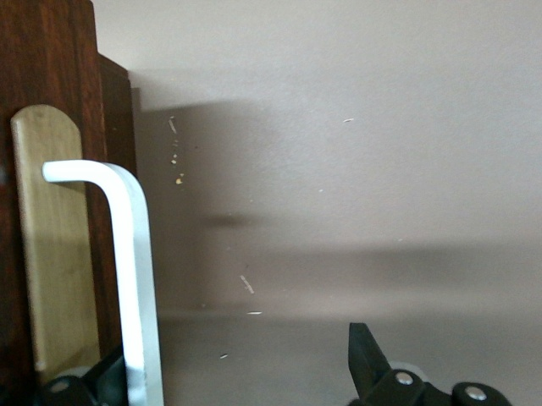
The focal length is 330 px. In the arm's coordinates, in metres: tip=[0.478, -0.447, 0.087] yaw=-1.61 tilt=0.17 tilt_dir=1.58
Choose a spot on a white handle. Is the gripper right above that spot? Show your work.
White handle: pixel (121, 188)
Going straight down, the gripper lands at: (281, 274)
Gap right in the image ~ -0.035 m
Gap up in the image ~ 0.074 m
Image right, in the arm's axes = (cos(yaw), sin(yaw)) = (cos(-1.61), sin(-1.61)) = (-0.039, -0.999)
Image up, in the arm's axes = (-sin(yaw), cos(yaw)) = (0.999, -0.039)
Move = gap right * image right + gap up * image up = -0.035 * (-0.039, -0.999) + 0.074 * (0.999, -0.039) = (0.075, 0.032) m
Target = tip + move = (0.478, -0.447) + (0.075, 0.032) = (0.553, -0.415) m
Length of the move = sqrt(0.075**2 + 0.032**2) = 0.082 m
Lined up (within 0.02 m)? 0.082 >= 0.02, so no
